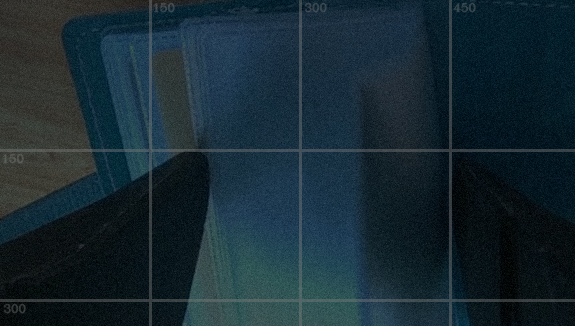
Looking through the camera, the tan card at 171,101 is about 145 millimetres away.
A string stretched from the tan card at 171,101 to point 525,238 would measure 91 millimetres.
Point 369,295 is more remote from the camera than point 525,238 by 51 millimetres.
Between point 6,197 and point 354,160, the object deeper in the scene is point 6,197.
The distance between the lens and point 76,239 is 95 millimetres.
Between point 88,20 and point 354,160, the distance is 73 millimetres.
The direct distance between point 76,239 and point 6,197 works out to 163 millimetres.
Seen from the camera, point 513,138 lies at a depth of 131 millimetres.
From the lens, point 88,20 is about 143 millimetres away.
